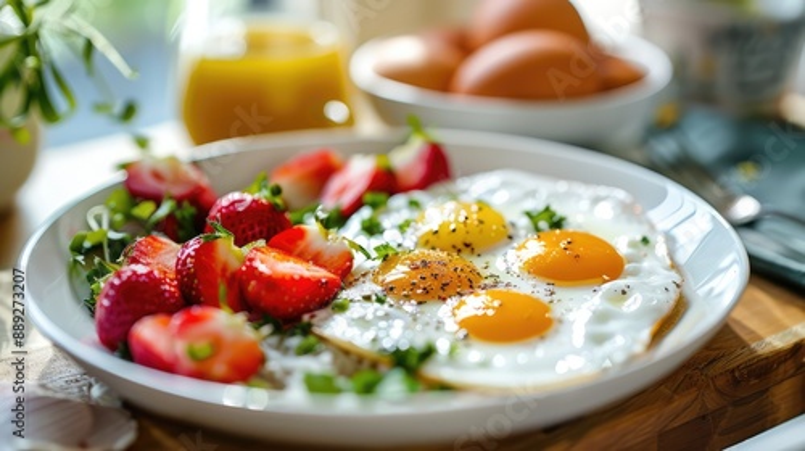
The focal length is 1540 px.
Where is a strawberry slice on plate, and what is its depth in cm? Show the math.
Pixel: (198, 345)
Edge pixels: (129, 335), (263, 353)
Size in pixels = √((263 - 129)² + (353 - 335)²) = 135 px
Physical size ≈ 3.9 cm
Distance = focal length · physical size / size in pixels = 1540 · 3.9 / 135 = 44.5 cm
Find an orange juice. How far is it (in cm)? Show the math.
Pixel: (266, 84)
Edge pixels: (182, 102), (343, 68)
Size in pixels = √((343 - 182)² + (102 - 68)²) = 165 px
Physical size ≈ 7.0 cm
Distance = focal length · physical size / size in pixels = 1540 · 7.0 / 165 = 65.3 cm
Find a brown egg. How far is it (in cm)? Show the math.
Pixel: (528, 68)
Edge pixels: (456, 71), (598, 65)
Size in pixels = √((598 - 456)² + (71 - 65)²) = 142 px
Physical size ≈ 5.9 cm
Distance = focal length · physical size / size in pixels = 1540 · 5.9 / 142 = 64.0 cm
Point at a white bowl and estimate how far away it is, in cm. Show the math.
Pixel: (527, 116)
Edge pixels: (353, 81), (656, 107)
Size in pixels = √((656 - 353)² + (107 - 81)²) = 304 px
Physical size ≈ 12.6 cm
Distance = focal length · physical size / size in pixels = 1540 · 12.6 / 304 = 63.8 cm
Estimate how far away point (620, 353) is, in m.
0.460
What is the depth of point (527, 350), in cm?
46.4
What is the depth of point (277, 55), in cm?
64.9
